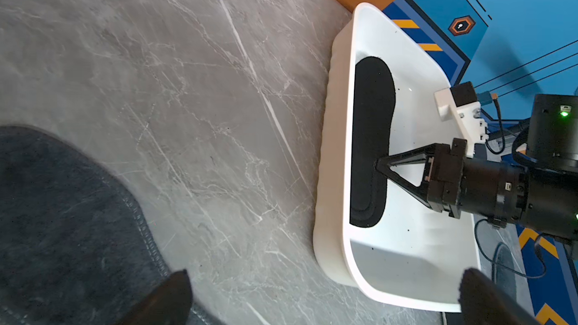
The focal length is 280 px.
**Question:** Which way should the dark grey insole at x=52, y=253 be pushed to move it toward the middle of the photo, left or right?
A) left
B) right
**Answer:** B)

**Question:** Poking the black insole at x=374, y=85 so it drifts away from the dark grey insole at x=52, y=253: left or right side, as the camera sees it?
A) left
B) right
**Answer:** A)

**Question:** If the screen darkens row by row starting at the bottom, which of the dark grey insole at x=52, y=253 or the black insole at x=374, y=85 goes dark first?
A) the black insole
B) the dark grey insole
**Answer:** B)

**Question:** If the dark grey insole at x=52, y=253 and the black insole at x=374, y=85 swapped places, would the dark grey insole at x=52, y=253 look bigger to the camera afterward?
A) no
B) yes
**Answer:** A)

